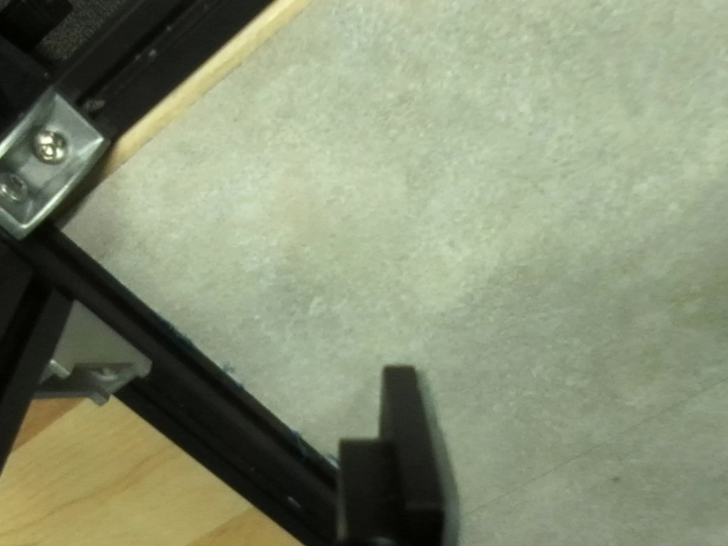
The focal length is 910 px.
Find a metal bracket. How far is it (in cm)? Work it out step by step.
Pixel: (36, 165)
Opposite edges: (5, 138), (68, 195)
Size in the image = sqrt((68 - 5)^2 + (195 - 138)^2) = 85 px
Actual size ≈ 2.0 cm
Distance = focal length * actual size / size in the image = 910 * 2.0 / 85 = 21.4 cm
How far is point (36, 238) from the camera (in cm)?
23.7
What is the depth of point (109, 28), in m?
0.22
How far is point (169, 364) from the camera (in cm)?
26.0
